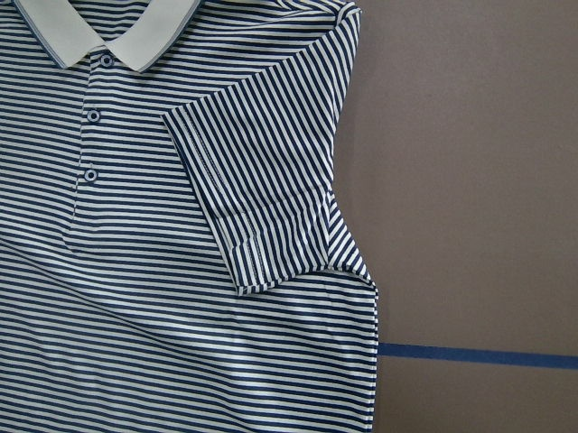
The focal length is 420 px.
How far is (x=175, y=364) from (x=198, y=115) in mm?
204

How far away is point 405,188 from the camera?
33.0cm

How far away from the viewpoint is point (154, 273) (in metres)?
0.341

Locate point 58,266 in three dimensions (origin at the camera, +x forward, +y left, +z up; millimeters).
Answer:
(346, 192, -43)

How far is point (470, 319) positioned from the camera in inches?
12.49

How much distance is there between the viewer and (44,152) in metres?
0.360

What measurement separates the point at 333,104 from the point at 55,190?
245 mm

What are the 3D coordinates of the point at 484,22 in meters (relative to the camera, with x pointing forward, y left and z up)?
(0.333, -0.155, 0.155)

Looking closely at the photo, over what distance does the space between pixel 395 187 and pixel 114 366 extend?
0.269m

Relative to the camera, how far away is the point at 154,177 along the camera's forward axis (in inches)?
13.74

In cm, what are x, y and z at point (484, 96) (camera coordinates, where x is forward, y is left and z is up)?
(32.9, -15.3, 9.3)

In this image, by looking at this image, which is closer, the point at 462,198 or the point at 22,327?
the point at 462,198

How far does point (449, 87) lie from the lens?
1.090 ft

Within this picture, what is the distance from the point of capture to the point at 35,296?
349 mm

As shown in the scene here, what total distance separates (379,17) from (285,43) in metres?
0.080

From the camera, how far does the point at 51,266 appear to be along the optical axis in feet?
1.138

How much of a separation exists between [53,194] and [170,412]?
8.11 inches

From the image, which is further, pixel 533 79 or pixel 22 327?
pixel 22 327

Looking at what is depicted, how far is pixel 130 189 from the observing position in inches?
13.74

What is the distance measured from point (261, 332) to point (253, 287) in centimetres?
3.7
